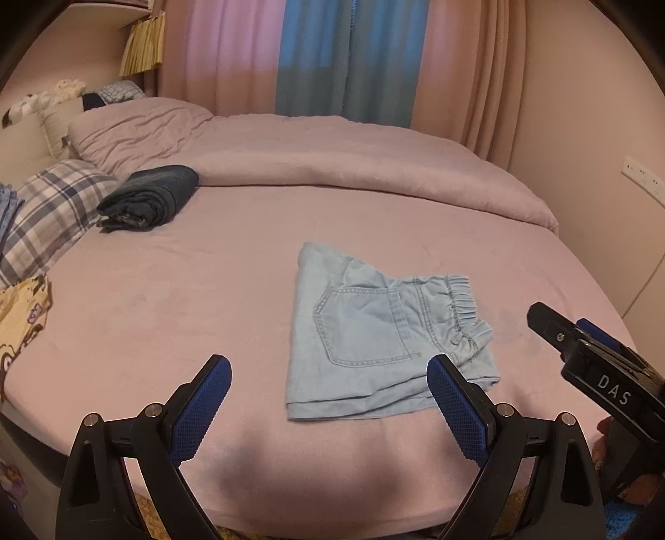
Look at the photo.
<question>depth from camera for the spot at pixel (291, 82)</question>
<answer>1.061m</answer>
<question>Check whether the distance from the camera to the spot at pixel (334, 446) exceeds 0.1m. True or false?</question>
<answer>true</answer>
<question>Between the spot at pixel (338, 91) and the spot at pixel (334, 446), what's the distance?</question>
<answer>1.493m</answer>
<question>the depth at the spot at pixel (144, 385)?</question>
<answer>0.216m</answer>
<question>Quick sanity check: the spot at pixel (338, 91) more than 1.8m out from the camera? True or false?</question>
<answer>false</answer>
